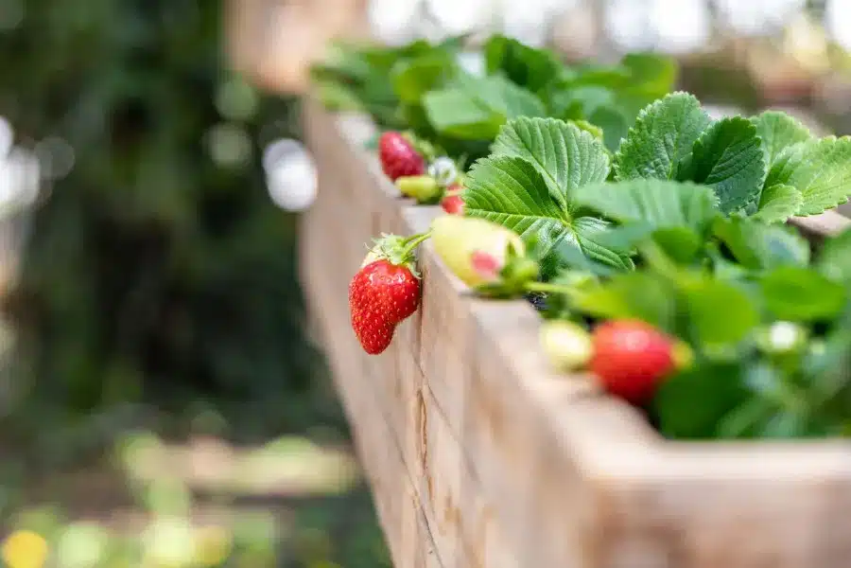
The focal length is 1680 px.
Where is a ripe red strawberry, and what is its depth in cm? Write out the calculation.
Position in the image: (383, 292)
Opposite edges: (367, 352), (399, 237)
Size in the image = √((399 - 367)² + (352 - 237)²) = 119 px
Actual size ≈ 4.3 cm
Distance = focal length × actual size / size in the image = 1680 × 4.3 / 119 = 60.7 cm
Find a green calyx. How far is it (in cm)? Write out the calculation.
Position in the image: (396, 251)
Opposite edges: (367, 254), (430, 235)
Size in the image = √((430 - 367)² + (254 - 235)²) = 66 px
Actual size ≈ 2.4 cm
Distance = focal length × actual size / size in the image = 1680 × 2.4 / 66 = 61.1 cm
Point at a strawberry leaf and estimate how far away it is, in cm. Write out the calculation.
Position in the image: (531, 210)
Opposite edges: (471, 170), (628, 267)
Size in the image = √((628 - 471)² + (267 - 170)²) = 185 px
Actual size ≈ 6.3 cm
Distance = focal length × actual size / size in the image = 1680 × 6.3 / 185 = 57.2 cm
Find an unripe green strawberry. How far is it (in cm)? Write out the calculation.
Position in the image: (473, 247)
Opposite edges: (431, 234), (521, 255)
Size in the image = √((521 - 431)² + (255 - 234)²) = 92 px
Actual size ≈ 3.0 cm
Distance = focal length × actual size / size in the image = 1680 × 3.0 / 92 = 54.8 cm
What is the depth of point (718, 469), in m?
0.405
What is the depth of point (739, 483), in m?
0.404
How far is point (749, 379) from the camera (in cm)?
43.7
